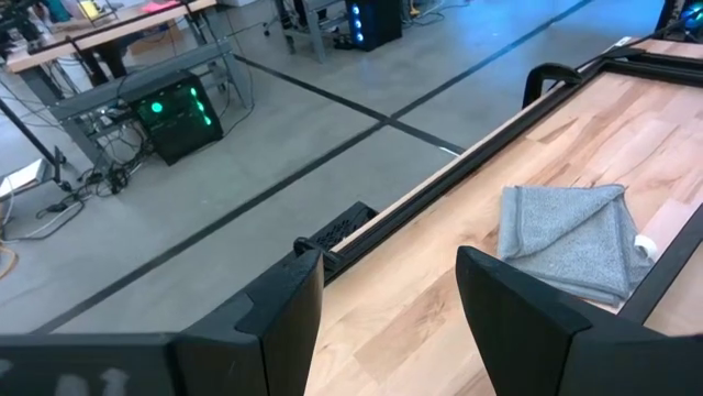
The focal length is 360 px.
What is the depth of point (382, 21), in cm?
329.8
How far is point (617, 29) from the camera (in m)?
2.853
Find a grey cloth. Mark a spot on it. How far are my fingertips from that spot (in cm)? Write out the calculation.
Where the fingertips would meet: at (388, 263), depth: about 11.0 cm
Grey cloth: at (567, 232), depth: about 43.8 cm
Ahead = object depth - fingertip depth = 43.8 - 11.0 = 32.8 cm
Right of the fingertips: about 25.3 cm
Down from the fingertips: about 1.9 cm
Total distance = sqrt(ahead^2 + right^2 + down^2) = sqrt(32.8^2 + 25.3^2 + 1.9^2) = 41.5 cm
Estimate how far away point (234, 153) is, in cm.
243.1
